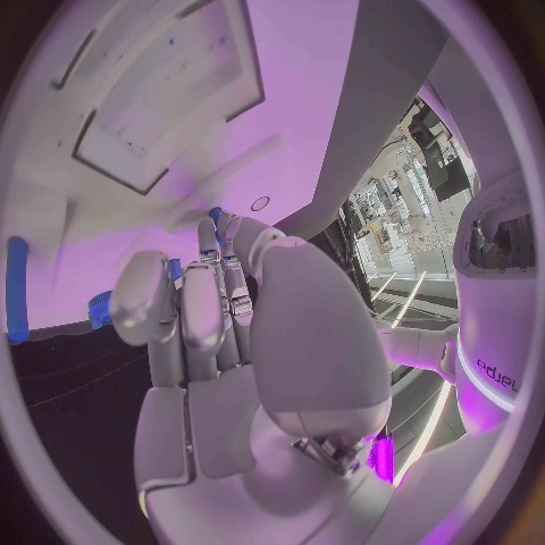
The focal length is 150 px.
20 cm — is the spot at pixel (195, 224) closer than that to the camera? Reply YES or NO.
YES

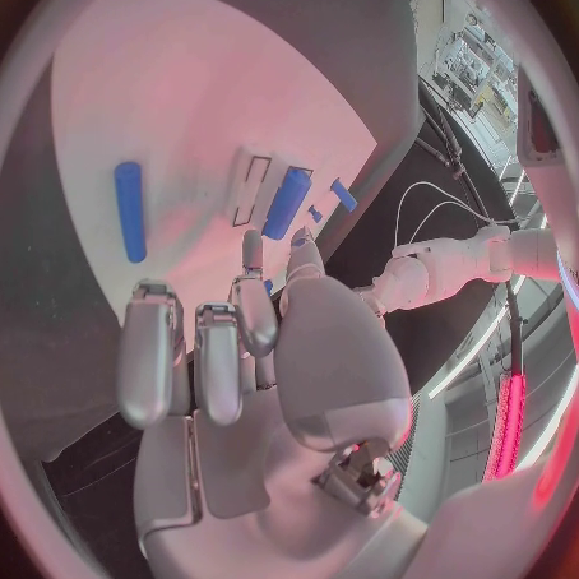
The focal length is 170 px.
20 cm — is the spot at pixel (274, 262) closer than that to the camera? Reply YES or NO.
NO

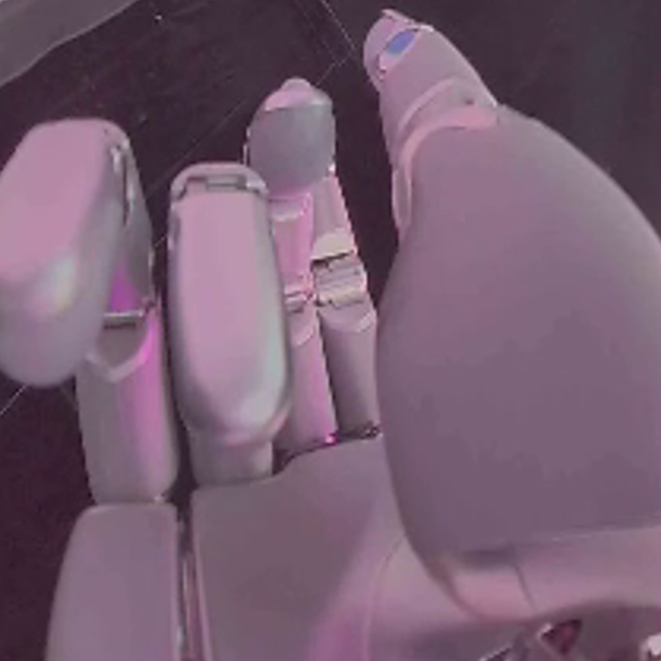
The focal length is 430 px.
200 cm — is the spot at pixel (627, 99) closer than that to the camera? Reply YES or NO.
YES

